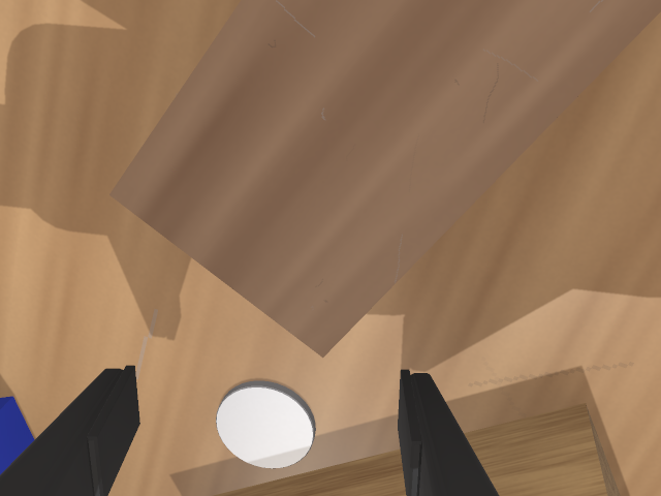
Query: How far off is the coin near (265, 424) from whoever took this picture? (in centimetres)
Result: approx. 13.3 cm
Query: Ranking the spot at pixel (427, 285) and the spot at pixel (220, 474) by distance from the camera, which comes out farther?
Result: the spot at pixel (220, 474)
Query: From this vantage point, how far off is the spot at pixel (177, 307)? (in centimetres)
Result: approx. 12.8 cm
